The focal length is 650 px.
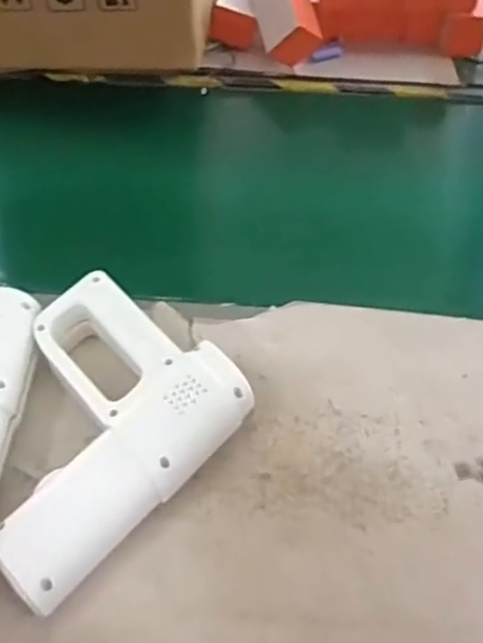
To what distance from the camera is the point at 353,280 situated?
0.928 meters

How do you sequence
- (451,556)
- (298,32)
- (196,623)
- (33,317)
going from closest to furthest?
(196,623) < (451,556) < (33,317) < (298,32)

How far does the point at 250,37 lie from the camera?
921mm

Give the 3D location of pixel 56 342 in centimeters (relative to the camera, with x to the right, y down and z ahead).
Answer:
(-15.3, 1.6, 54.6)

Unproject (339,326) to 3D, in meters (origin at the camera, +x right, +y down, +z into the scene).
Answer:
(0.092, 0.003, 0.622)

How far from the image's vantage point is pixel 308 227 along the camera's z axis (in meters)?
0.933

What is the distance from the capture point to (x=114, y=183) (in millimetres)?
918

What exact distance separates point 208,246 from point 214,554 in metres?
0.535

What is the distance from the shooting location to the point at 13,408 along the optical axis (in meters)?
0.524

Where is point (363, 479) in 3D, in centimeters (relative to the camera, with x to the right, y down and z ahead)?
(9.6, 12.3, 53.9)

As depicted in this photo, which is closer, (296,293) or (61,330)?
(61,330)

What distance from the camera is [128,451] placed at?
483 mm

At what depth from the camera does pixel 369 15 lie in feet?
3.009

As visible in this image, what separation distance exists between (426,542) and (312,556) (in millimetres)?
87

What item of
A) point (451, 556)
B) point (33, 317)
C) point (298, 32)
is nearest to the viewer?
point (451, 556)

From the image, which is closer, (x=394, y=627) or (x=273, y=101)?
(x=394, y=627)

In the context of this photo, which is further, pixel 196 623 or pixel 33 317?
pixel 33 317

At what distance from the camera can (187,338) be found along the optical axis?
0.601 meters

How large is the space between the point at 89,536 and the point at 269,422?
171mm

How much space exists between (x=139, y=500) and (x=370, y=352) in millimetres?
246

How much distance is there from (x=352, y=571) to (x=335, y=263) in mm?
509

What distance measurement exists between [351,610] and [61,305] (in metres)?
0.323

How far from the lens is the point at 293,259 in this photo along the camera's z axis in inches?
37.04
